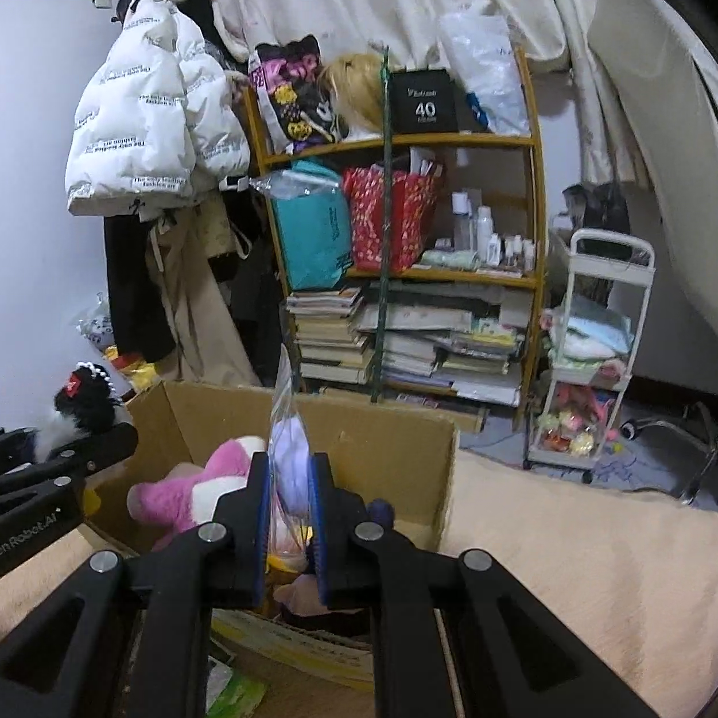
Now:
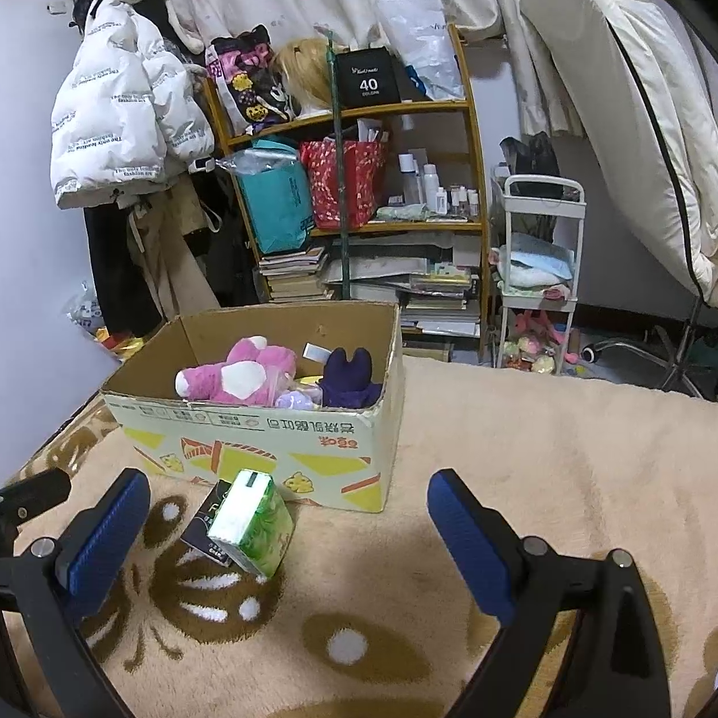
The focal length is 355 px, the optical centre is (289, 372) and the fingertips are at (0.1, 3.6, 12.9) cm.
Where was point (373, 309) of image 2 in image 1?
[421, 422]
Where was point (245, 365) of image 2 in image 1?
[227, 485]
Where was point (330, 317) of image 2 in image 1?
[359, 423]
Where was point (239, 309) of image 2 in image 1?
[237, 387]
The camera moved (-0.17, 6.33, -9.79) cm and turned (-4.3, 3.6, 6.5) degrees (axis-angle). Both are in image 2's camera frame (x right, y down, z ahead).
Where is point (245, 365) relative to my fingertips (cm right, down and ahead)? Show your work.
Match in image 1: (227, 485)
Lens distortion: small
With the camera's turn undone = (227, 485) rotated by (4.3, -3.6, -6.5) degrees = (217, 465)
Parallax in y = 465 - 365 = 100 px
Pixels from centre = 465 - 372 = 93 px
Depth = (focal length × move down - pixels from centre × move ahead) / parallax = (355 × 6.33 - 93 × (-9.79)) / 100 = (2247.15 - (-910.47)) / 100 = 3157.62 / 100 = 31.6 cm
Right of the camera = (x - centre x) × depth / focal length = (245 - 289) × 31.6 / 355 = -3.9 cm
Down from the camera = (y - centre y) × depth / focal length = (365 - 372) × 31.6 / 355 = -0.6 cm
Offset = (right, down, depth) - fingertips = (-3.9, -0.6, 31.6) - (0.1, 3.6, 12.9) = (-4.0, -4.2, 18.7) cm
Between the fingers? no
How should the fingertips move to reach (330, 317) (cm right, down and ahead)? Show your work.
Match in image 1: (359, 423)
Lens distortion: small
With the camera's turn undone = (359, 423) rotated by (4.3, -3.6, -6.5) degrees = (339, 389)
Parallax in y = 389 - 317 = 72 px
Pixels from centre = 389 - 372 = 17 px
Depth = (focal length × move down - pixels from centre × move ahead) / parallax = (355 × 6.33 - 17 × (-9.79)) / 72 = (2247.15 - (-166.43)) / 72 = 2413.58 / 72 = 33.5 cm
Right of the camera ≈ 4.0 cm
Down from the camera ≈ -5.3 cm
Offset = (right, down, depth) - fingertips = (4.0, -5.3, 33.5) - (0.1, 3.6, 12.9) = (3.9, -8.9, 20.6) cm
Between the fingers? no
